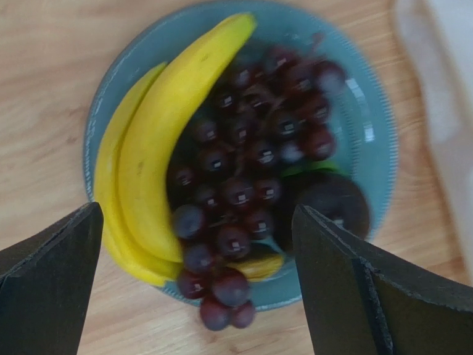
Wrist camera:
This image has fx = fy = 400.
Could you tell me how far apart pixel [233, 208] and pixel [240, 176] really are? The distance is about 2.1 centimeters.
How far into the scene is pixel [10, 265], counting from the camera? Maybe 8.3 centimeters.
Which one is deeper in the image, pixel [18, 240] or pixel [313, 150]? Pixel [18, 240], it's more distant.
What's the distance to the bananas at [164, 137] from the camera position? Maybe 21.8 centimeters.
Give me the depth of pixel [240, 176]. Roughly 24.3 centimeters.
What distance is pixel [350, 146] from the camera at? The depth is 29.8 centimeters.
